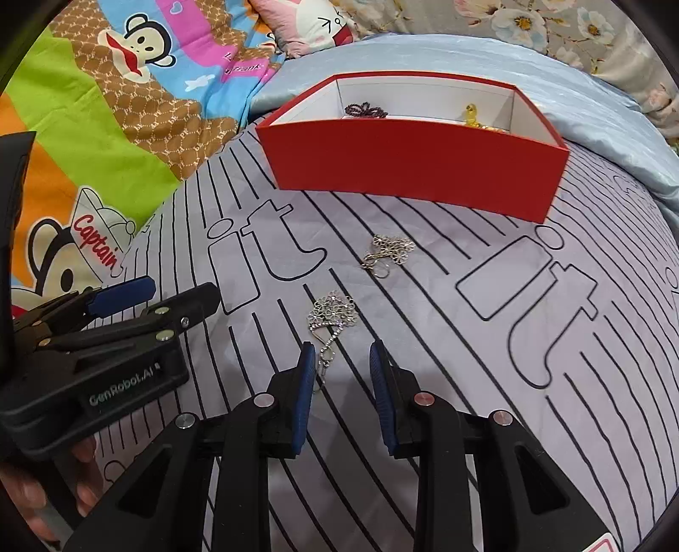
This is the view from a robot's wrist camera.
The distance from the camera to the point at column 374, row 81 comes out to 250 mm.
The distance from the camera to the point at column 244, row 249 comes out to 190 mm.
The distance from the camera to the point at column 367, row 121 comes out to 142 mm.
The distance from the camera to the point at column 231, row 298 comes out to 167 mm.
The distance from the camera to the point at column 441, row 333 comes out to 129 mm.
